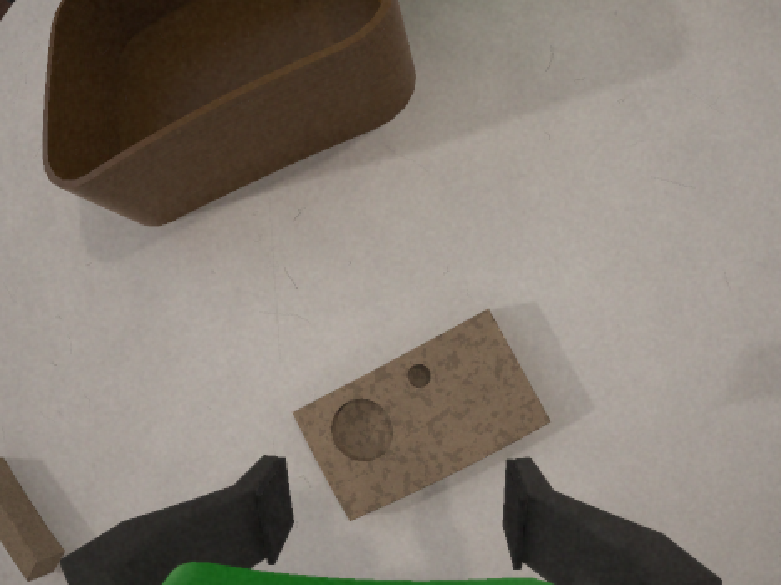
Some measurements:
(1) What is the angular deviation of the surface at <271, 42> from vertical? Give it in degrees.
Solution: 90
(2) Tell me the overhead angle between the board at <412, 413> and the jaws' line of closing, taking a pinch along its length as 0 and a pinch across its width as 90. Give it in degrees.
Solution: 28
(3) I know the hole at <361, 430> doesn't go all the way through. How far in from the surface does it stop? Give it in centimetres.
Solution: 0.7
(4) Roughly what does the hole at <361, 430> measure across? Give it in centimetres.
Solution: 2.6
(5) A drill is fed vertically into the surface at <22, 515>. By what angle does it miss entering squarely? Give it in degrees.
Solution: 90
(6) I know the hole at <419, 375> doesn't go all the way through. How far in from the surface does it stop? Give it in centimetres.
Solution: 0.6
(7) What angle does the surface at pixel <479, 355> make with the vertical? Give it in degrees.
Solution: 90
